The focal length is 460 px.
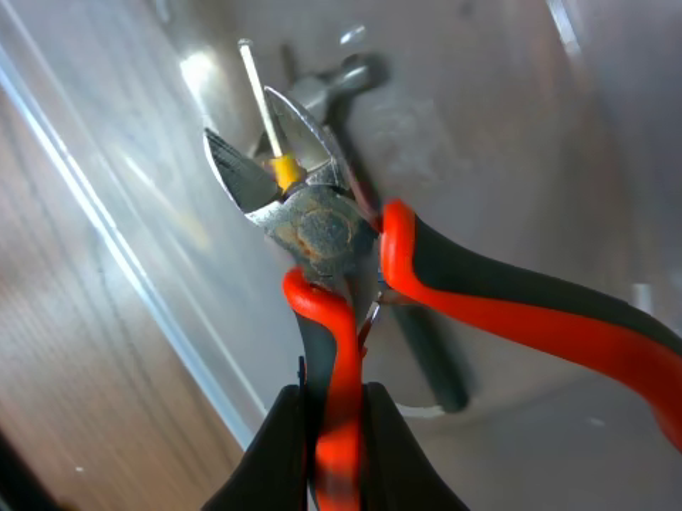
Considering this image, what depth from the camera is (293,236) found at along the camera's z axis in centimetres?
8.1

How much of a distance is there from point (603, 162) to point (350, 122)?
0.389ft

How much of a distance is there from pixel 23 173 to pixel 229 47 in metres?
0.134

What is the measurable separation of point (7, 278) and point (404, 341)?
233 millimetres

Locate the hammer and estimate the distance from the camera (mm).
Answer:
(354, 74), 213 mm

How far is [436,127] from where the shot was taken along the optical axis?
0.217 meters

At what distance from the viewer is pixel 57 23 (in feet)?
0.714

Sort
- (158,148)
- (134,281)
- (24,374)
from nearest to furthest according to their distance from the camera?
(158,148) < (134,281) < (24,374)

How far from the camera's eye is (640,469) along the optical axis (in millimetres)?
262

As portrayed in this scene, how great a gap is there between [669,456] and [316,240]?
0.920 feet

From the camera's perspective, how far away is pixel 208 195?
23.7cm

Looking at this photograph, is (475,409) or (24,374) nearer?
(475,409)

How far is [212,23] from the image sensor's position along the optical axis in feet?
0.695

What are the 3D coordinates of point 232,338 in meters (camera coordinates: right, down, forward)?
(-0.062, 0.047, 0.261)

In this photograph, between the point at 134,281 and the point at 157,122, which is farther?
the point at 134,281

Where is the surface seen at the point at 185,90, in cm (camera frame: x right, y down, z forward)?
(-7.6, -8.1, 22.2)

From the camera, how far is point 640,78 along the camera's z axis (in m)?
0.203

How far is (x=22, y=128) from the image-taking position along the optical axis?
235 millimetres
